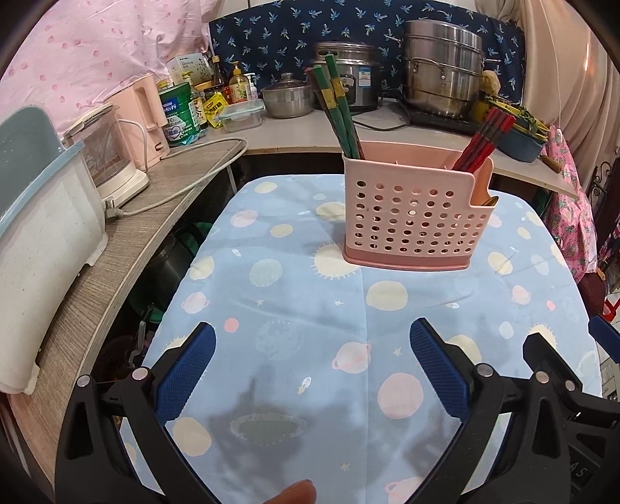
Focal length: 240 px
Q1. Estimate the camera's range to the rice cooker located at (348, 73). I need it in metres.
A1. 0.599 metres

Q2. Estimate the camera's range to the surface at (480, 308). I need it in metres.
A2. 0.238 metres

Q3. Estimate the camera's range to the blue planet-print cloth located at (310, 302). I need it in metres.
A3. 0.277 metres

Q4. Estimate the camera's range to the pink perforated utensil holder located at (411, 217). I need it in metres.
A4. 0.242 metres

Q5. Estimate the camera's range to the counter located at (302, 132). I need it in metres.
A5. 0.589 metres

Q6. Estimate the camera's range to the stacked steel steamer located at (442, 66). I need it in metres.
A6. 0.438 metres

